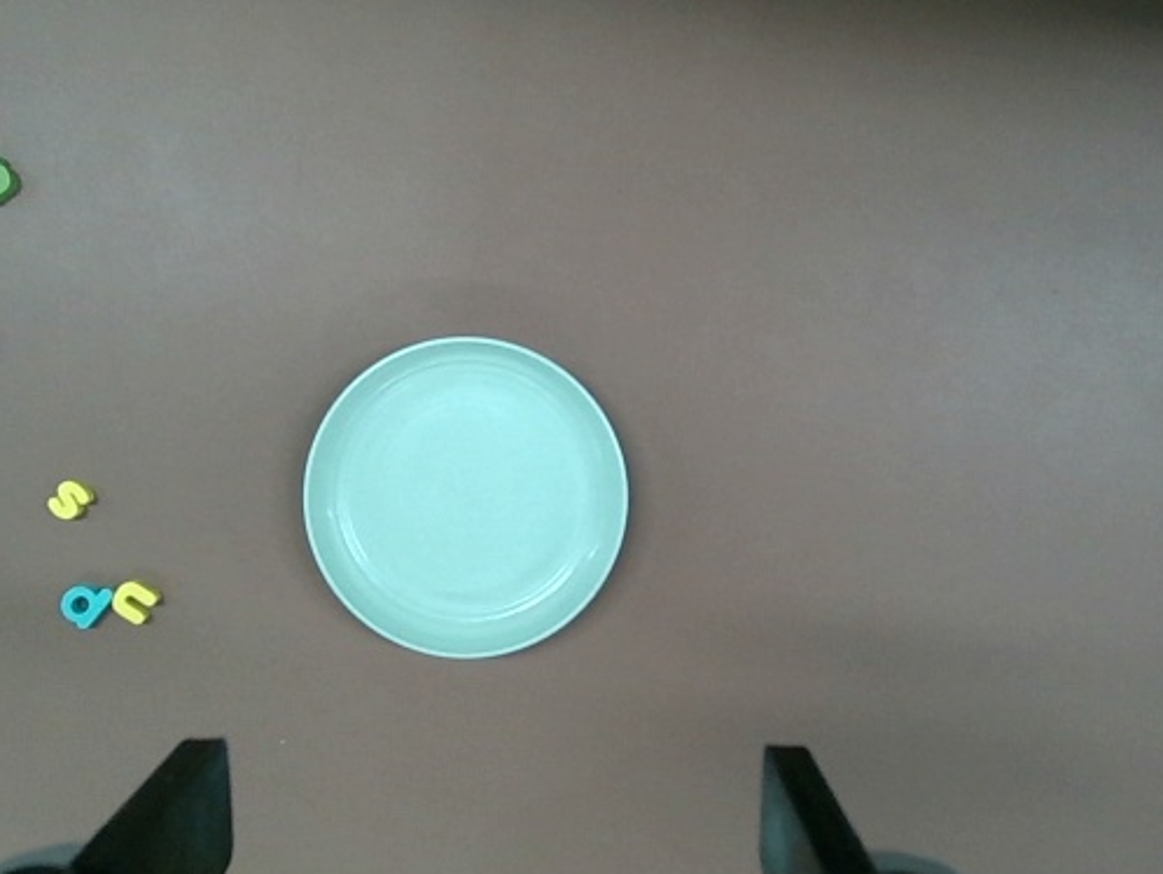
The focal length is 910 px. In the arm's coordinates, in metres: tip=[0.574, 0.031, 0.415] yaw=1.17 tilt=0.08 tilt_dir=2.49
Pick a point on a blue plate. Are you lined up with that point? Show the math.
Blue plate: at (468, 496)
Where the gripper would land: (529, 503)
Gap right in the picture ≈ -0.039 m
Gap up in the picture ≈ 0.005 m
Picture right, in the arm's axes = (cos(yaw), sin(yaw)) = (cos(1.17), sin(1.17)) = (0.390, 0.921)
Picture up, in the arm's axes = (-sin(yaw), cos(yaw)) = (-0.921, 0.390)
Move = gap right × picture right + gap up × picture up = -0.039 × (0.390, 0.921) + 0.005 × (-0.921, 0.390) = (-0.020, -0.034) m
Goal = tip + move = (0.574, 0.031) + (-0.020, -0.034) = (0.554, -0.003) m
Distance to move = √((-0.020)² + (-0.034)²) = 0.039 m
Lined up (within 0.02 m)? 0.039 ≥ 0.02, so no
